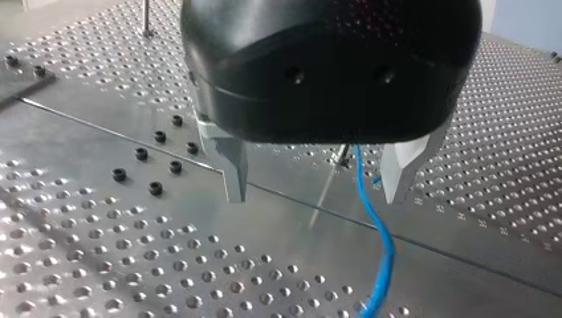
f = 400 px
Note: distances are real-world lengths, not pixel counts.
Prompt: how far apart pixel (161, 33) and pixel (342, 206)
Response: About 343 millimetres.

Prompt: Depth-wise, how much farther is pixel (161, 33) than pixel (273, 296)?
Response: About 262 millimetres.

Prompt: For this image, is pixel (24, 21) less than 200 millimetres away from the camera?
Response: No.

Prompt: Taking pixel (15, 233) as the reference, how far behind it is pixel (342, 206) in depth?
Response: About 90 millimetres.

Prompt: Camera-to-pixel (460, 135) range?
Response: About 487 millimetres.

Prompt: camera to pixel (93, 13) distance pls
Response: About 520 millimetres.

